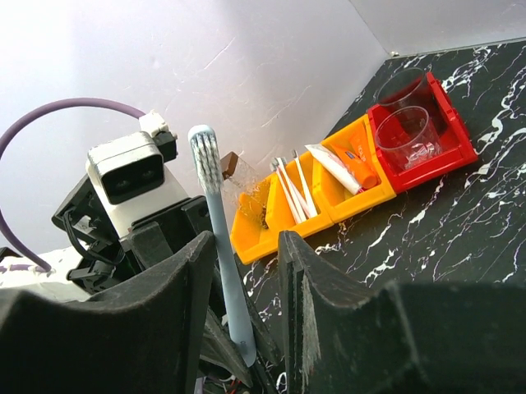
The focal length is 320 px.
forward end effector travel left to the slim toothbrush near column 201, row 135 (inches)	0.3
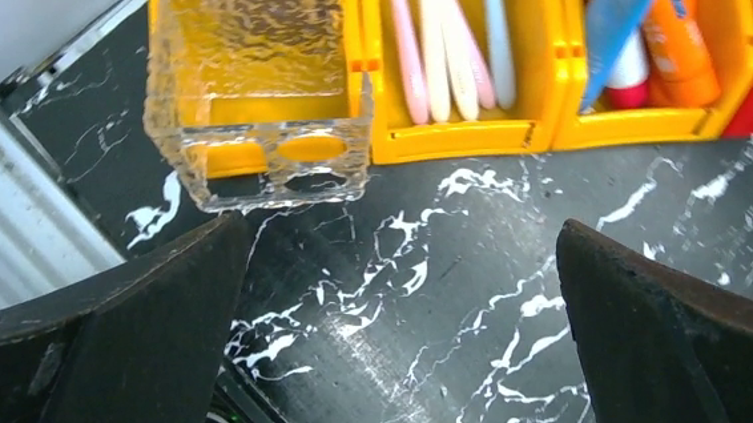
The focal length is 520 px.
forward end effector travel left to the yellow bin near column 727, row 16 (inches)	7.9
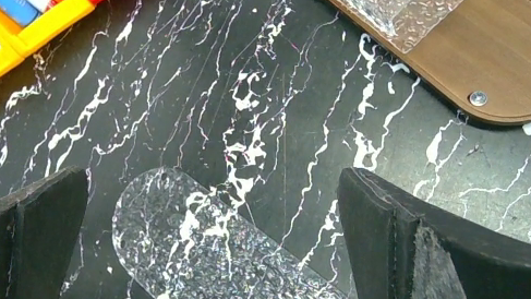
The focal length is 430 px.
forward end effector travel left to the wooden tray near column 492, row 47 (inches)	6.7
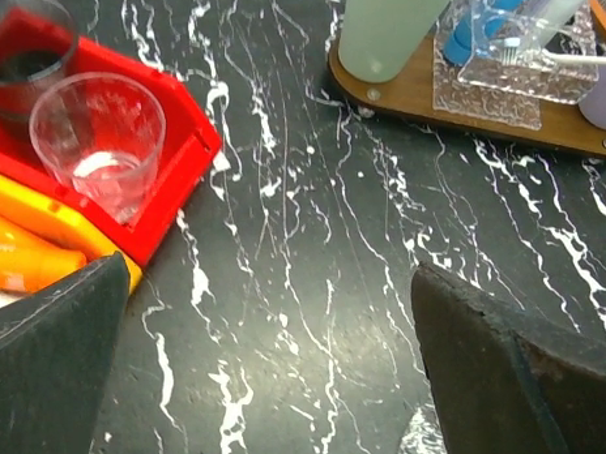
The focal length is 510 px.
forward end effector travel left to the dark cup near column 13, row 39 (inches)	9.9
